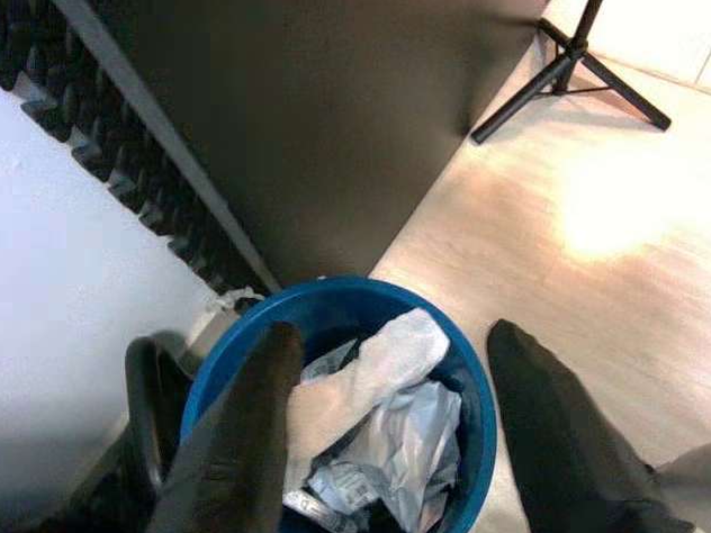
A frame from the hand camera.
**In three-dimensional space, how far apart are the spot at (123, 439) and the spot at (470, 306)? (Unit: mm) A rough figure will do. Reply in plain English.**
That's roughly 603mm.

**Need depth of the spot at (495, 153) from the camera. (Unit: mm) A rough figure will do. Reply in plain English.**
Maybe 905mm.

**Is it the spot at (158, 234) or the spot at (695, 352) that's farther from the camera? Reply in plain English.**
The spot at (695, 352) is further.

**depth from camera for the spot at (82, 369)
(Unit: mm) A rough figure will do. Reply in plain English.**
584mm or so.

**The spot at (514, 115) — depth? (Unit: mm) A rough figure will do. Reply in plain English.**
946mm or so.

